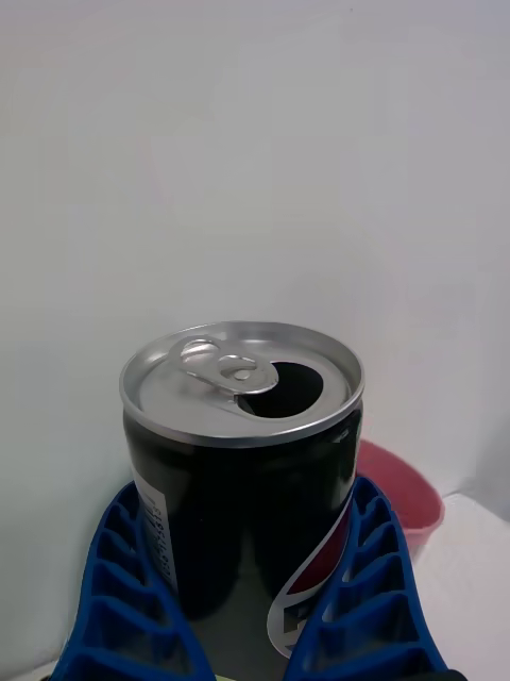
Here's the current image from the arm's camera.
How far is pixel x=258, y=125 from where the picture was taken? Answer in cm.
about 30.5cm
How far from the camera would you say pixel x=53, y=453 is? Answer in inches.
about 12.3in
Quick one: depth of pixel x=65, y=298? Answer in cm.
about 27.4cm
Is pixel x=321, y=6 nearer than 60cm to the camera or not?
yes
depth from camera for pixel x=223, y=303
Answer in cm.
about 34.7cm
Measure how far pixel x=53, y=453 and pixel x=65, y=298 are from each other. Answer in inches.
about 4.8in
